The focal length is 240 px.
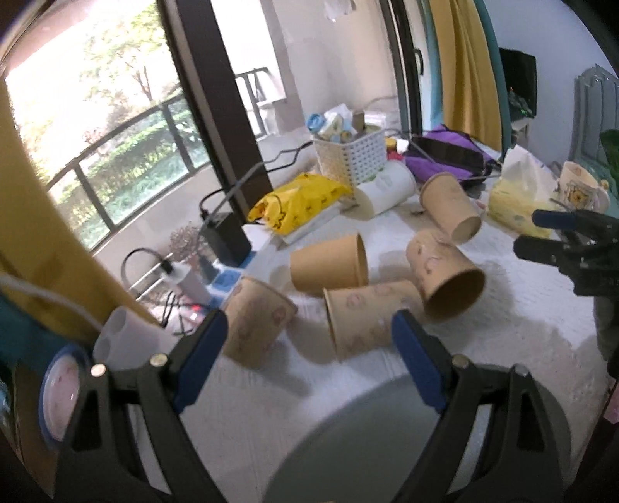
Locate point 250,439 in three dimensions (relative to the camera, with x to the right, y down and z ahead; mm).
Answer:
(-56, 183, 172)

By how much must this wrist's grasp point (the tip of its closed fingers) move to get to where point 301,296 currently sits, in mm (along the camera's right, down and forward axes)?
(-7, 21, 162)

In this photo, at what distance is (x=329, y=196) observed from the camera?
14.16 inches

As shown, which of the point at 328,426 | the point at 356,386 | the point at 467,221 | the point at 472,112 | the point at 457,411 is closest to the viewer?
the point at 457,411

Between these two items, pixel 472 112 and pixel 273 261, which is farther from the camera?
pixel 472 112

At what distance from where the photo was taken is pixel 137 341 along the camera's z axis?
0.741 feet

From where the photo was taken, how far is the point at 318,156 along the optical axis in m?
0.397

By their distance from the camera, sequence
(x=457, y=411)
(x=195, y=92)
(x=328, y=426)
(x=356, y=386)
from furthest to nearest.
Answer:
(x=195, y=92) > (x=356, y=386) > (x=328, y=426) > (x=457, y=411)

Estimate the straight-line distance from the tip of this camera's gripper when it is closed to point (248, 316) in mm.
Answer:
104

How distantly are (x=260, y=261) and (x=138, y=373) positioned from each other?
26.8 centimetres

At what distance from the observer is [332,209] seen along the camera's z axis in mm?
379

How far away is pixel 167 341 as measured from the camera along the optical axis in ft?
0.851

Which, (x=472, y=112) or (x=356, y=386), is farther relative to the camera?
(x=472, y=112)

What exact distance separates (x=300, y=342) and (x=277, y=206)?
188 millimetres

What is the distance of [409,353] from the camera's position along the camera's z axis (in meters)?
0.092

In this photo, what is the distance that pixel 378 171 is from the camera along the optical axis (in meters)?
0.349

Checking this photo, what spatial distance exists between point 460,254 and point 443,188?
0.404 ft

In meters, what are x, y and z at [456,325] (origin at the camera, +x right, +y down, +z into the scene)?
(0.159, 0.080, 0.208)

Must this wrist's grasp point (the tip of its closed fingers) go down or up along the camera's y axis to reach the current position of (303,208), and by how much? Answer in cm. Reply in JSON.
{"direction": "up", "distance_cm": 9.6}

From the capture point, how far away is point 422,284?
0.211 metres

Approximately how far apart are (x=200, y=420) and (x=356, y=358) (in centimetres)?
18.5

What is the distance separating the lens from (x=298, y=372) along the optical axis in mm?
221

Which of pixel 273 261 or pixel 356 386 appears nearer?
pixel 356 386

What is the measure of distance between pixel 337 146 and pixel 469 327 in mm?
303

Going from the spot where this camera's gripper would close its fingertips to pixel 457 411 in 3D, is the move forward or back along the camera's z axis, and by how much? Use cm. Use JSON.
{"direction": "back", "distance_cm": 8.2}

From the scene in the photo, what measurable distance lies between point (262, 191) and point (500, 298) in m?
0.417

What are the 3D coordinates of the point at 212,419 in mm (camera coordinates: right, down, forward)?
(-101, 179, 190)
